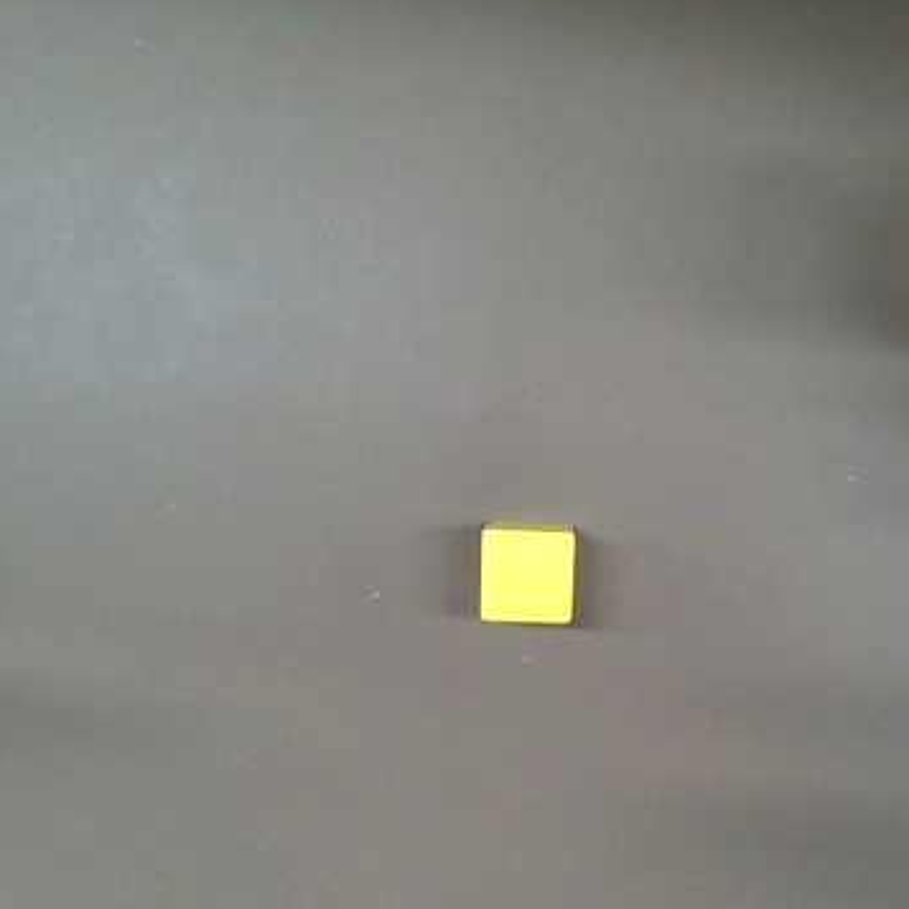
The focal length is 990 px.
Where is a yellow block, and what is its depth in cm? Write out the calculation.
Position in the image: (525, 558)
Edges: (526, 623), (529, 526)
Size in pixels = √((529 - 526)² + (623 - 526)²) = 97 px
True size ≈ 5.3 cm
Depth = focal length × true size / size in pixels = 990 × 5.3 / 97 = 54.1 cm
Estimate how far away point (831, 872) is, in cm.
60.3
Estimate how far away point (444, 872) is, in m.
0.61
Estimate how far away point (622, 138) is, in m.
0.54
